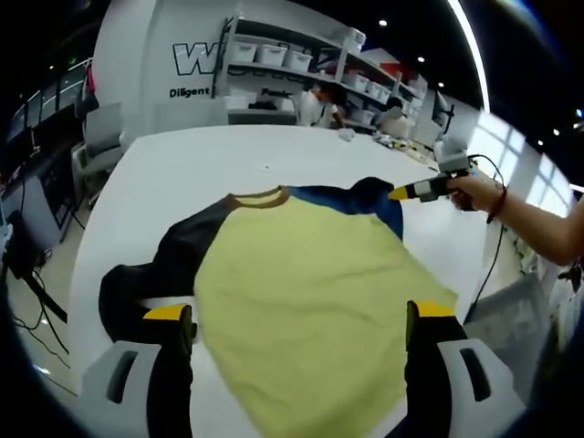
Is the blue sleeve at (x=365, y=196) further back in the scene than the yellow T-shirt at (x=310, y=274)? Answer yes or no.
yes
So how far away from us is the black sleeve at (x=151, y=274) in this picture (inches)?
about 7.2 in
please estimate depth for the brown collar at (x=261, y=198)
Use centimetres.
about 38.3 cm
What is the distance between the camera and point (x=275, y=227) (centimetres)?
about 32.0 cm
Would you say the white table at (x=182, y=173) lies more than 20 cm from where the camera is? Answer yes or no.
yes
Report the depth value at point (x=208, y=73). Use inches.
about 67.6 in
